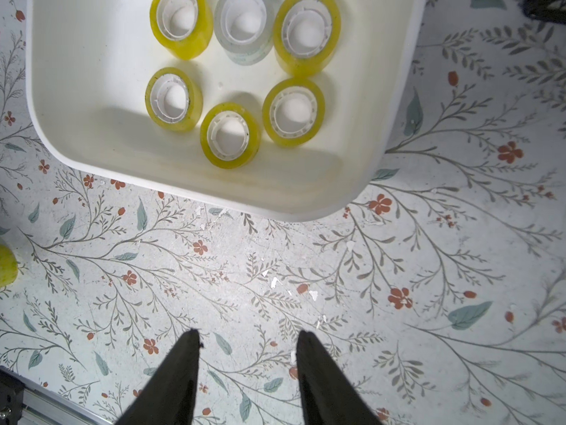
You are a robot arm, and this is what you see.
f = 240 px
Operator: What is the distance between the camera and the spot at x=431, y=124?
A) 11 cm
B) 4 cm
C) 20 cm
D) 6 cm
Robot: C) 20 cm
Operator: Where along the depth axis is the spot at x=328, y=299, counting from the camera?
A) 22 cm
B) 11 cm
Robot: A) 22 cm
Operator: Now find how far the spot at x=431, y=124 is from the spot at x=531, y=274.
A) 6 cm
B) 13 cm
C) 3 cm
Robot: B) 13 cm
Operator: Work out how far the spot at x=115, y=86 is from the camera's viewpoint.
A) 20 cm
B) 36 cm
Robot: A) 20 cm
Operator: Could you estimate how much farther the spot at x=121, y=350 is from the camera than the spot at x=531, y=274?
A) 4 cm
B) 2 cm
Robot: A) 4 cm
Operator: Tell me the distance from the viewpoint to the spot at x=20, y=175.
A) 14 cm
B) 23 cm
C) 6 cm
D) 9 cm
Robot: B) 23 cm
